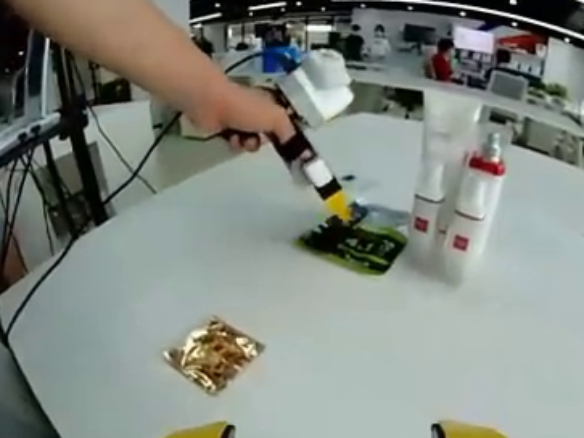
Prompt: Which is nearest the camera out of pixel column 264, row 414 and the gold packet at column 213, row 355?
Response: Pixel column 264, row 414

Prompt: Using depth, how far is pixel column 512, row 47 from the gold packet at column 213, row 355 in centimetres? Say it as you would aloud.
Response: Five hundred eighty-six centimetres

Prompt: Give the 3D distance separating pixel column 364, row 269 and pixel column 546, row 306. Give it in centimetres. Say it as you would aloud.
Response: Twenty-one centimetres

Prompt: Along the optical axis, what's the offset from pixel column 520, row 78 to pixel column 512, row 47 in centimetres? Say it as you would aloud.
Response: One hundred fifteen centimetres

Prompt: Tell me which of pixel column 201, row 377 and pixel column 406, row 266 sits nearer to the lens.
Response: Pixel column 201, row 377

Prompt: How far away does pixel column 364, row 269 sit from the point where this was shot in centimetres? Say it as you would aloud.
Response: Thirty-five centimetres

